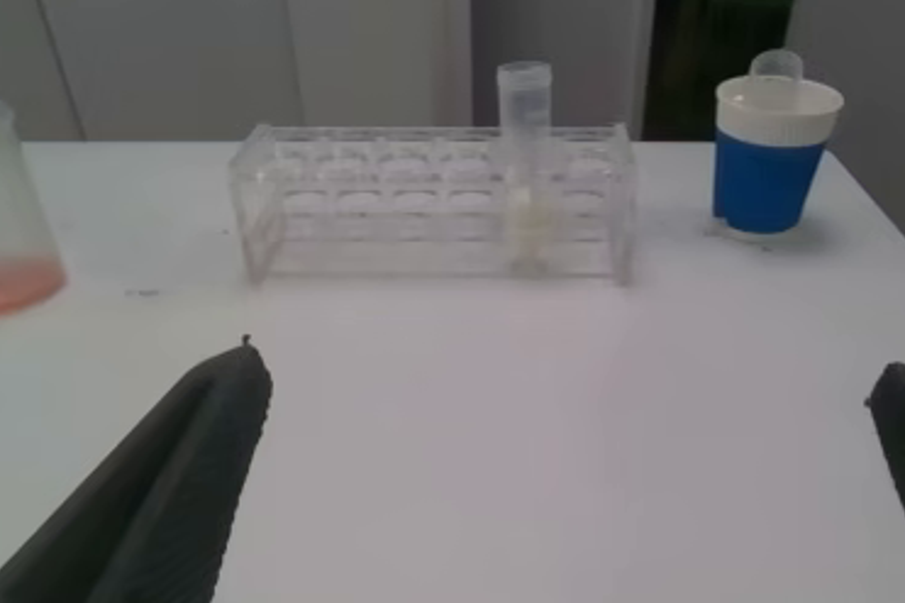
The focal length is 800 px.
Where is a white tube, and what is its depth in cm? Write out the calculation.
Pixel: (528, 176)
Edges: (523, 61), (531, 274)
Size in the image = sqrt((531 - 523)**2 + (274 - 61)**2) = 213 px
Physical size ~ 12.2 cm
Depth = focal length * physical size / size in the image = 800 * 12.2 / 213 = 45.8 cm
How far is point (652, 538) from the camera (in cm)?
33.1
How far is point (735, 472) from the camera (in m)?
0.36
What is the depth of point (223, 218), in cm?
56.9
